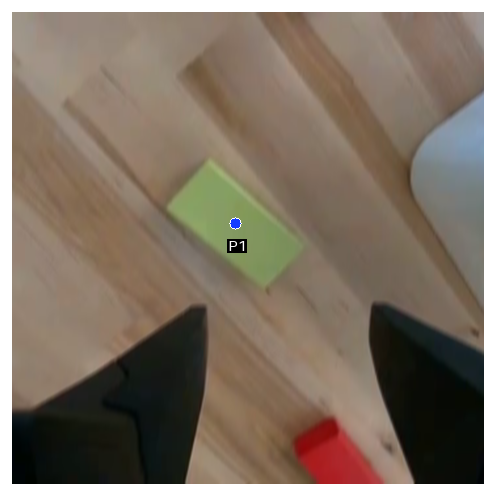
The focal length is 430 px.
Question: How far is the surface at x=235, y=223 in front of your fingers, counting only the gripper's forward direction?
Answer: 92 mm.

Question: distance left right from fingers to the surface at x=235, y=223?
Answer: Left by 19 mm.

